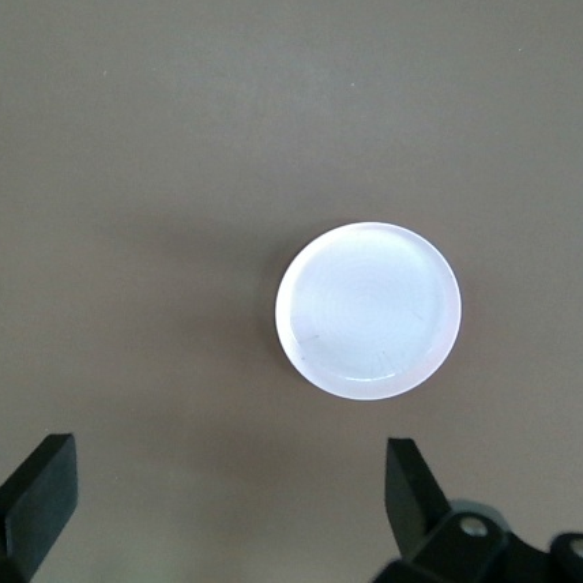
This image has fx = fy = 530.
Question: What depth does the camera see the plate at?
Answer: 0.540m

Question: Hey, how wide's the plate?
Answer: 0.185m

